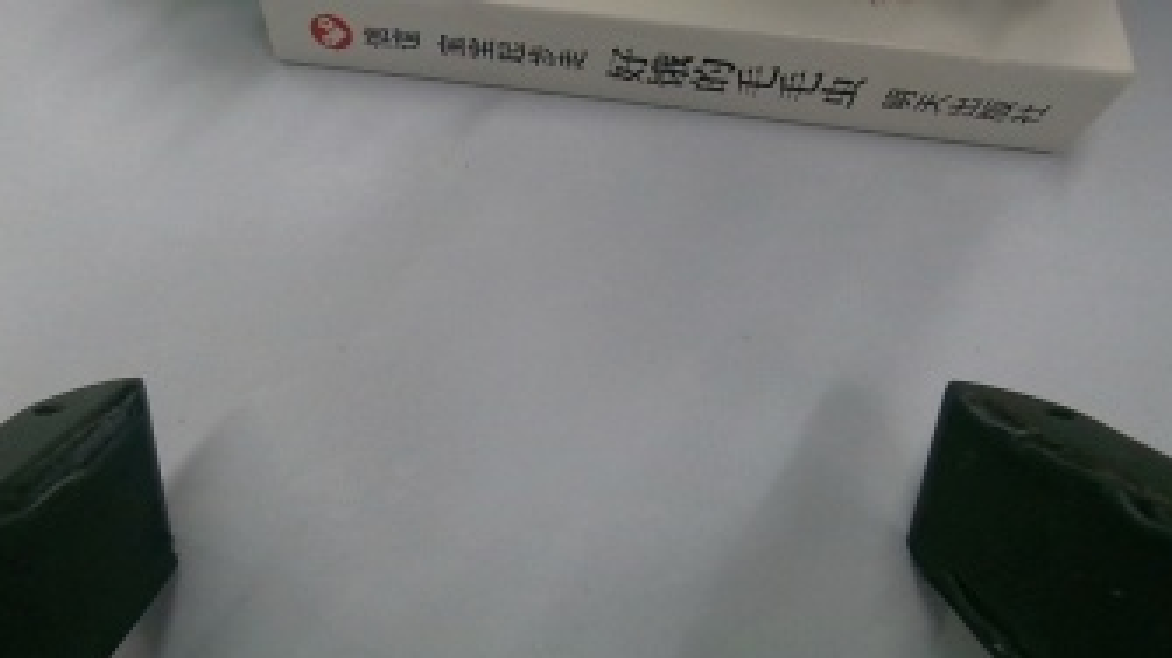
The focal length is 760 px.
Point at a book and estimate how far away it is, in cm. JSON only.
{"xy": [725, 61], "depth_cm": 11.3}
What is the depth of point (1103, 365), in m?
0.11
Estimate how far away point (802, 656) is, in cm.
9.1
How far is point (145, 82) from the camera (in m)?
0.12
